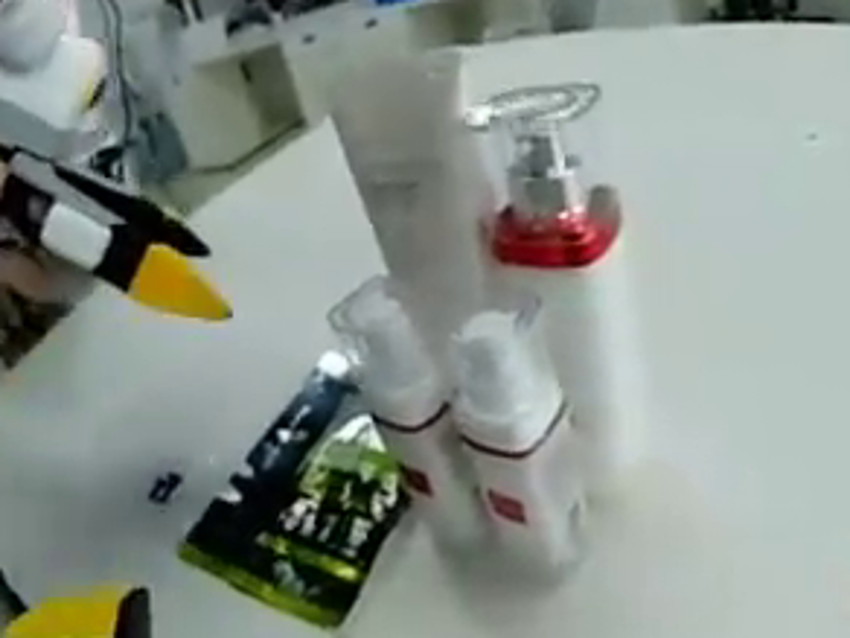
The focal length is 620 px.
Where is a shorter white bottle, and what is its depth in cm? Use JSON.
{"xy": [507, 397], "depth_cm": 17.7}
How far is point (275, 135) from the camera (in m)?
3.84
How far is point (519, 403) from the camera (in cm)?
17.8
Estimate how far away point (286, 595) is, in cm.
24.6
